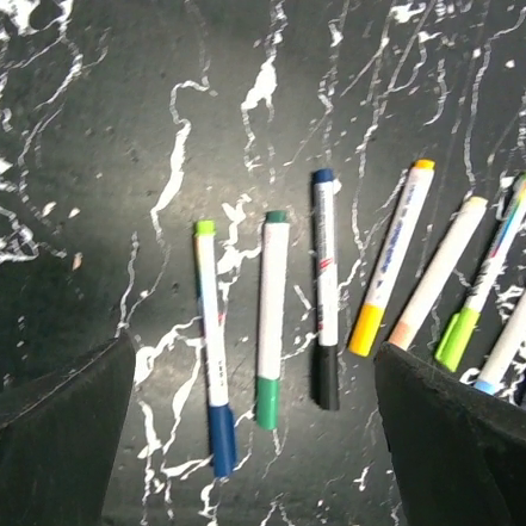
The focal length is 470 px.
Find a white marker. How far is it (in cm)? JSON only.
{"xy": [463, 227], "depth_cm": 29.0}
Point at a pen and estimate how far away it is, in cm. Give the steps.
Position in the image: (421, 173)
Opposite edges: (356, 354), (426, 160)
Span in the image = √((426 − 356)² + (354 − 160)²) = 206 px
Physical span ≈ 12.2 cm
Depth = focal length × physical span ÷ span in the image = 470 × 12.2 ÷ 206 = 27.8 cm
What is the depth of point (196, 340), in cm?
25.6
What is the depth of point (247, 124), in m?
0.251
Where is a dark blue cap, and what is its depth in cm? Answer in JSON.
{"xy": [322, 175], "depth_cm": 25.9}
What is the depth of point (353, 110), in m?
0.268
